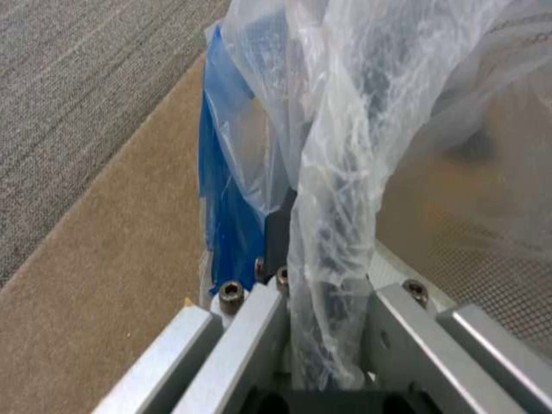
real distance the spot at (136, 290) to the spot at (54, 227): 16.0 centimeters
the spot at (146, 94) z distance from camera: 59.4 centimeters
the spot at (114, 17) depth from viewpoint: 66.1 centimeters
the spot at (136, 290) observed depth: 44.1 centimeters
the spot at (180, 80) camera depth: 59.9 centimeters
